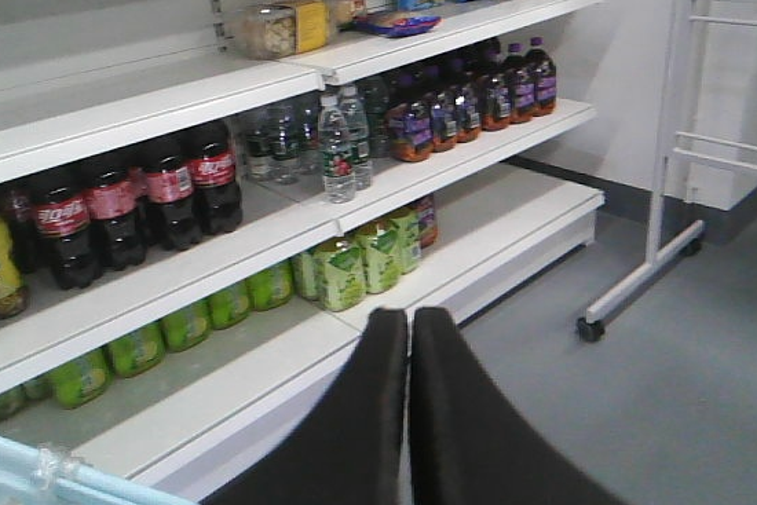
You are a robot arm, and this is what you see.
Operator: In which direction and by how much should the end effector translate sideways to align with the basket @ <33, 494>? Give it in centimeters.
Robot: Left: 15.6 cm.
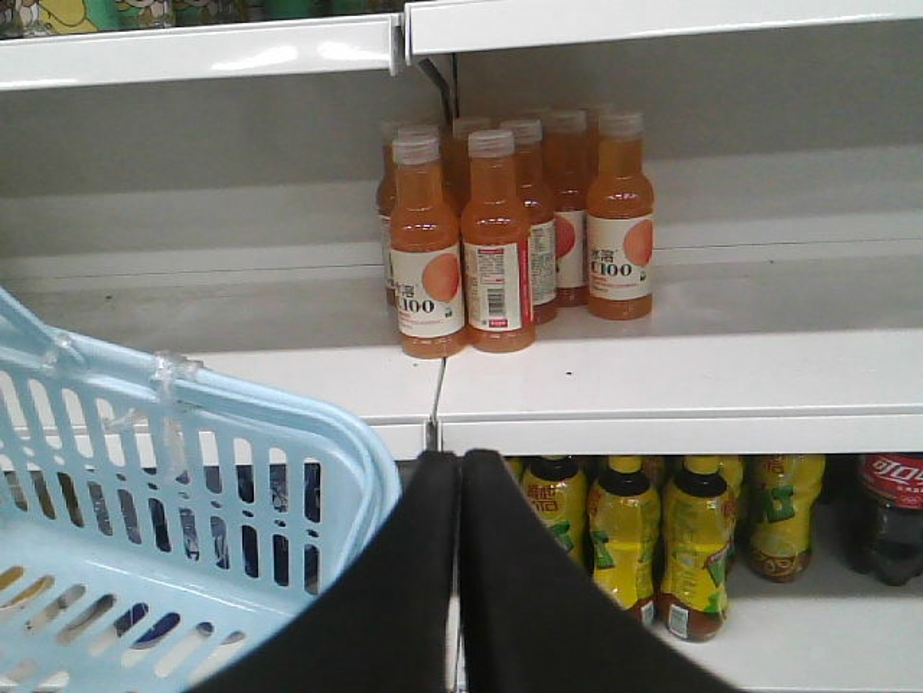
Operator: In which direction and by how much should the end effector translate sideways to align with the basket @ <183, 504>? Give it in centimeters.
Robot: Left: 13.8 cm.
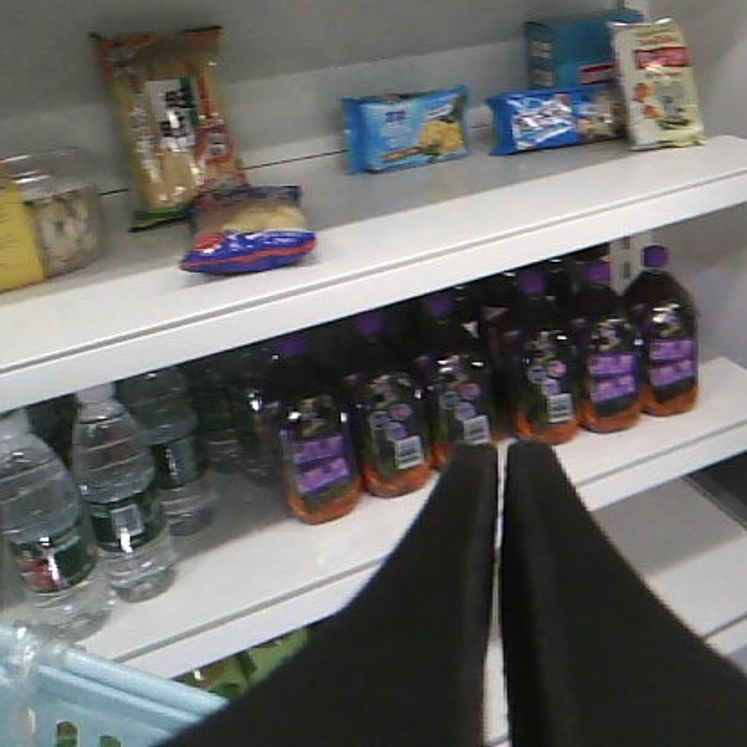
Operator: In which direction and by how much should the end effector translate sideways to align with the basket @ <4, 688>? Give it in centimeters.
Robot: Left: 15.5 cm.
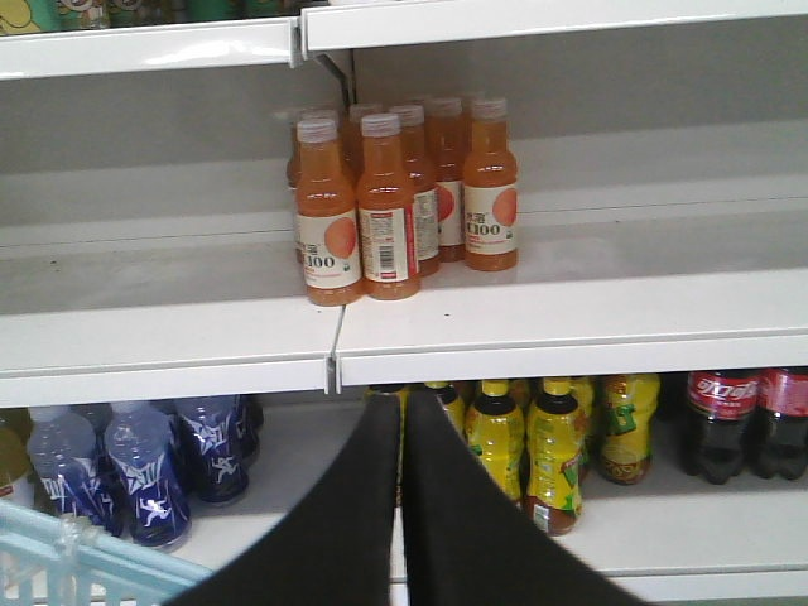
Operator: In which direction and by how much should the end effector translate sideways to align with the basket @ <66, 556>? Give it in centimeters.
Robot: Left: 16.2 cm.
